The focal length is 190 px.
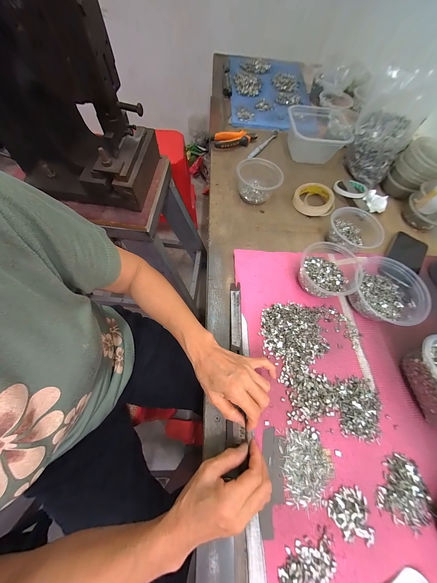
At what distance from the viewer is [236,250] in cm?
42.4

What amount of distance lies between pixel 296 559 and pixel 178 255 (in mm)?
1198

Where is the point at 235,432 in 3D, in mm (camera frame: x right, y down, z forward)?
(26, 216, 287)

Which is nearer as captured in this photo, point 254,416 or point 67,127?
point 254,416

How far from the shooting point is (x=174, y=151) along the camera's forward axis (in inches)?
37.18

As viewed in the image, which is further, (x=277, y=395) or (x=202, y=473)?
(x=277, y=395)

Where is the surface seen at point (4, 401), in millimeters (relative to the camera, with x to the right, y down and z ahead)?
(-201, 103, 176)

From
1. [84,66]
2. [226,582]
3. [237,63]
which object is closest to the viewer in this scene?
[226,582]

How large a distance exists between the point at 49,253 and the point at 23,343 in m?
0.095

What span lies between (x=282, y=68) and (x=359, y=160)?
0.753 m

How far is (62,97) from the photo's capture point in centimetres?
33.6

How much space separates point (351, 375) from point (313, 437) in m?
0.126

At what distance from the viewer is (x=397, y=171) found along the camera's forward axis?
1.651 ft

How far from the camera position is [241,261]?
417 millimetres

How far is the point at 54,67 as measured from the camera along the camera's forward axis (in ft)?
0.979

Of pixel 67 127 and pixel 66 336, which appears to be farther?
pixel 67 127

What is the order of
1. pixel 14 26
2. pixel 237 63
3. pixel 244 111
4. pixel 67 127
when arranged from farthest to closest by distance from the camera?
pixel 237 63
pixel 244 111
pixel 67 127
pixel 14 26

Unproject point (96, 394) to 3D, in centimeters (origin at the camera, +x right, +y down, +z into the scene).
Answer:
(-21.7, 18.3, 33.5)

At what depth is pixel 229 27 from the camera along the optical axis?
1.111 ft

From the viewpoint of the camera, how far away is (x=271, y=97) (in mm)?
725

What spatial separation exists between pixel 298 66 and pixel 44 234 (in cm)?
129.4

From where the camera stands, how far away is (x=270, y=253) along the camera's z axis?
0.434m

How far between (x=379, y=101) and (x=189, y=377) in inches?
34.17
